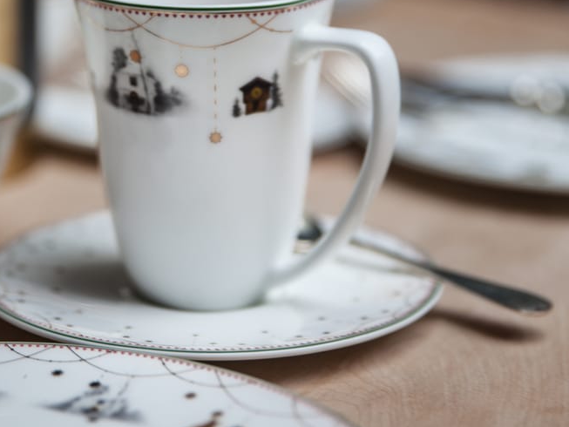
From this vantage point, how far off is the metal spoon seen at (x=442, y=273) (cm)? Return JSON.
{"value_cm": 50.0}
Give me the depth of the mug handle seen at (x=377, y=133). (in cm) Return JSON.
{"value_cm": 46.1}
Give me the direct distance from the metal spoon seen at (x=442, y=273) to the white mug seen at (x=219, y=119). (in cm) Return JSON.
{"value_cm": 10.1}
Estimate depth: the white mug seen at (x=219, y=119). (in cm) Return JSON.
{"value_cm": 46.2}
